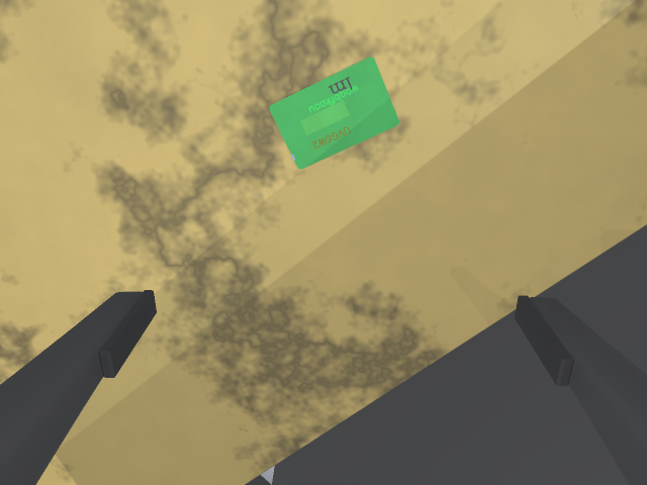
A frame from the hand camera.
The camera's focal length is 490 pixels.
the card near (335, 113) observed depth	37.4 centimetres.
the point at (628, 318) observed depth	70.6 centimetres.
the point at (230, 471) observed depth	50.9 centimetres.
